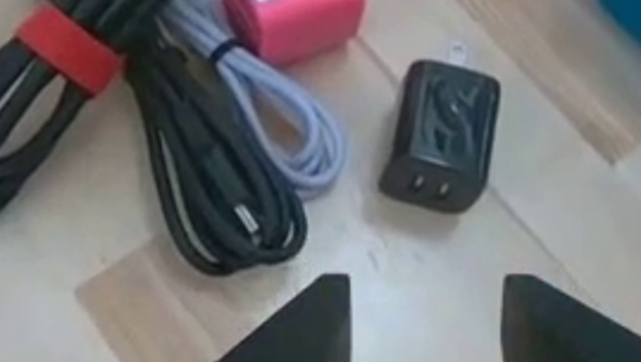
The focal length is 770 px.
[request] Distance, the spot at pixel [263, 194] to the spot at pixel [172, 25], in millimeters? Reply in plain English.
[reply] Around 73 millimetres.
[request] Looking at this photo, what's the depth of the spot at pixel [172, 25], in millimeters? Reply in plain English.
[reply] I'd say 265 millimetres.
[request] Find the distance between the spot at pixel [263, 194] and the camera. Answer in millimeters. Reply in plain English.
[reply] Roughly 233 millimetres.
[request] Between the spot at pixel [596, 225] and the spot at pixel [611, 201], how far is it, in millimeters? Reply in plain English.
[reply] Just about 12 millimetres.
[request] Judge whether the spot at pixel [384, 222] lies more than 100 millimetres away from the camera. Reply YES or NO.
[reply] YES
[request] Looking at this photo, what's the depth of the spot at pixel [596, 225], in millimeters? Reply in plain English.
[reply] About 271 millimetres from the camera.
